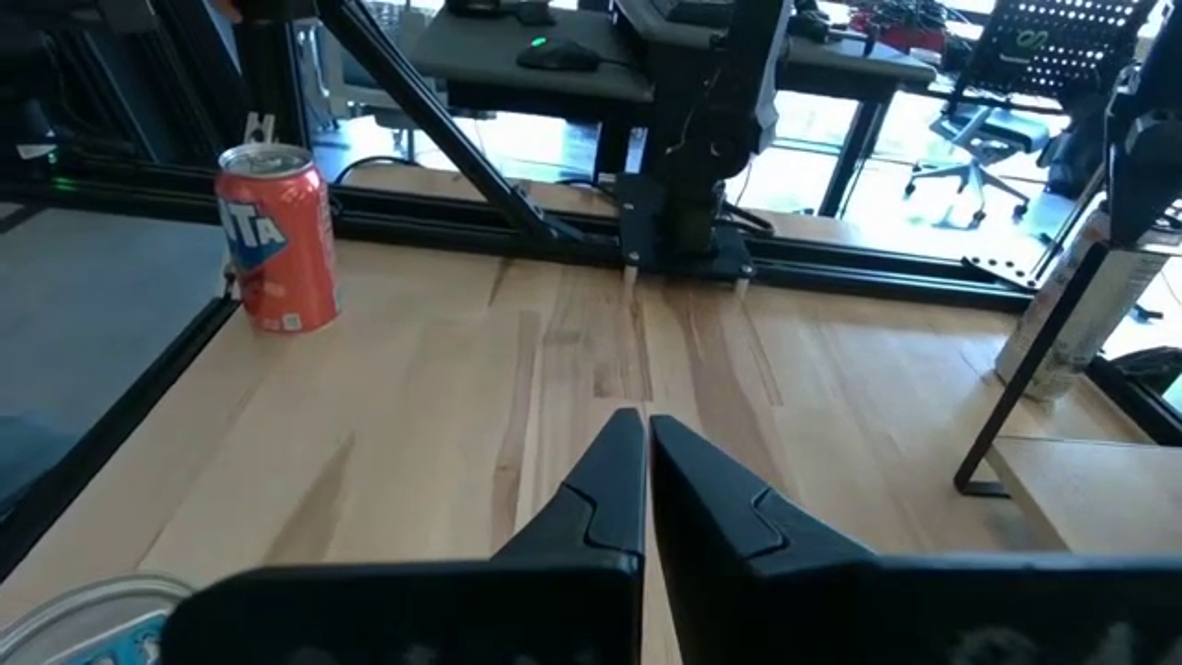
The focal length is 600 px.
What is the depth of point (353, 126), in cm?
204.1
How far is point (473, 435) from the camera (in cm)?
38.4
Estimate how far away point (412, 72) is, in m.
0.479
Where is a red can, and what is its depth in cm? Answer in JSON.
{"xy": [272, 187], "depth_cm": 37.3}
